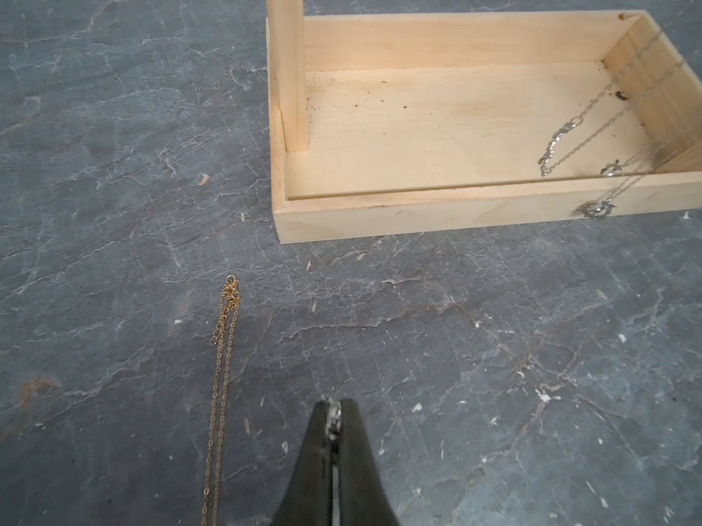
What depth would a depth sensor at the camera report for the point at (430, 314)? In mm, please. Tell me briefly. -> Roughly 181 millimetres.
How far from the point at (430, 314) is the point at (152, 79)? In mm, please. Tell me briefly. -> 265 millimetres
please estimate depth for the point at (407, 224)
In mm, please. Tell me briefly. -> It's about 186 millimetres away.
